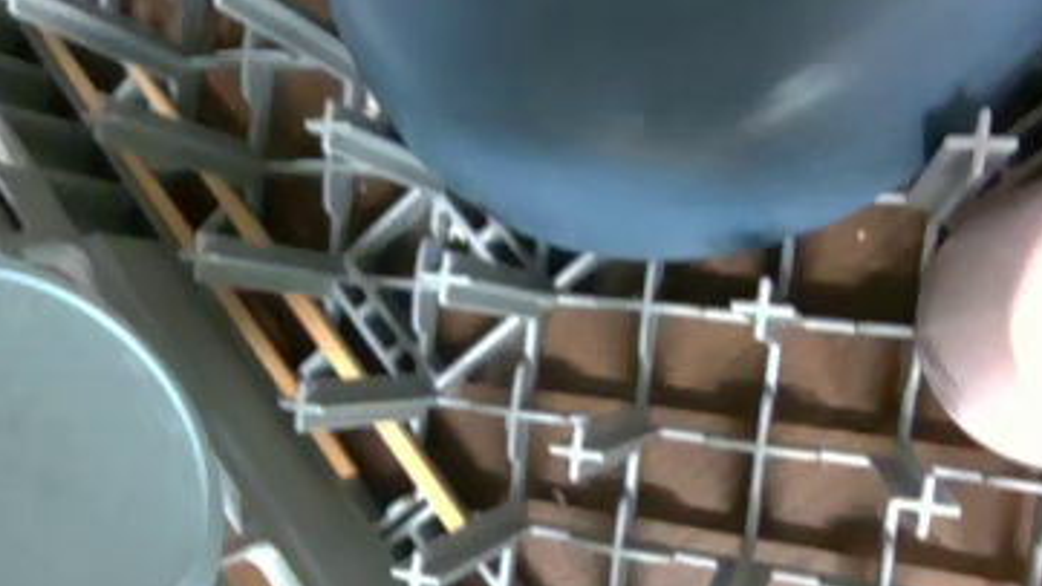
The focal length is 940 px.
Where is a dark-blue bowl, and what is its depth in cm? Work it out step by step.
Location: (673, 62)
Opposite edges: (362, 69), (1014, 69)
Size in the image = 1014 − 362 = 652 px
True size ≈ 15.0 cm
Depth = focal length × true size / size in the image = 940 × 15.0 / 652 = 21.6 cm
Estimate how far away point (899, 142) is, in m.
0.204
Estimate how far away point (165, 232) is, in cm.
34.3
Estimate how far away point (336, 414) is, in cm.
26.0
